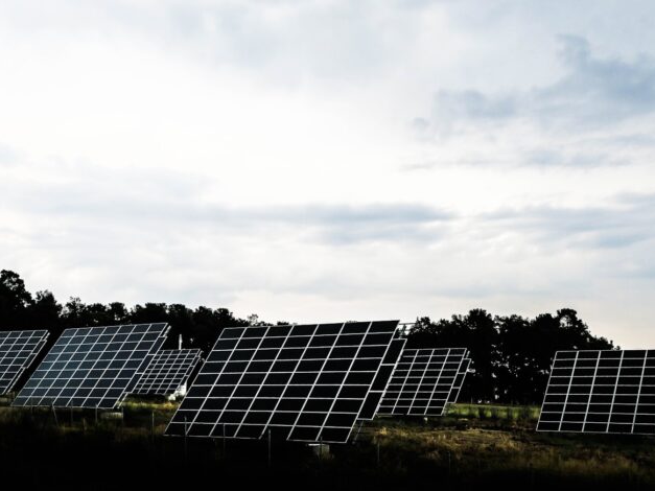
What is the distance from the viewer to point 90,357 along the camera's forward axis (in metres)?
46.4

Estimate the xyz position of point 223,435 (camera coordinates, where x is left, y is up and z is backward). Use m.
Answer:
(3.45, -6.27, -27.91)

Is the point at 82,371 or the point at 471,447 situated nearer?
the point at 471,447

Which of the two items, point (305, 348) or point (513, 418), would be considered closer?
point (305, 348)

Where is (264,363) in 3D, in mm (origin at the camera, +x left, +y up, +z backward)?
(2293, -4301, -30907)

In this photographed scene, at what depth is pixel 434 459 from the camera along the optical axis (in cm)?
2707

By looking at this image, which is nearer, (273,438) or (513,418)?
(273,438)

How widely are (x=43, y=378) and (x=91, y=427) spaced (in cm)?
1332

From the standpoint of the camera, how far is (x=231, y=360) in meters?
32.3

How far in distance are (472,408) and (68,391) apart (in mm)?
31478

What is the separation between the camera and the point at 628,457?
31608mm

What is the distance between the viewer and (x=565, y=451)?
33032 mm

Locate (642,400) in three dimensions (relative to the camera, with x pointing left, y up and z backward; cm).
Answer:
(-1416, -697, -3807)

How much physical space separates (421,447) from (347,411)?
7.55m

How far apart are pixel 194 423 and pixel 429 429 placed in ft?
60.5

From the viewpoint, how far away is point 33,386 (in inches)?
1820

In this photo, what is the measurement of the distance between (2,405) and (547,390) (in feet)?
102

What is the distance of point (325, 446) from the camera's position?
2664 centimetres

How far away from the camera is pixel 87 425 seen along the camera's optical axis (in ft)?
119

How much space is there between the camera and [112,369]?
1711 inches

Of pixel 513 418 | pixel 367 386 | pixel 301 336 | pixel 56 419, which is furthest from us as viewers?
pixel 513 418

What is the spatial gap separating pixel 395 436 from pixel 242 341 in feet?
29.8

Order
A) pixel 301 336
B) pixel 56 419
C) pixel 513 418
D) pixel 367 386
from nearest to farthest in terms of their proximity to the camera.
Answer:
1. pixel 367 386
2. pixel 301 336
3. pixel 56 419
4. pixel 513 418
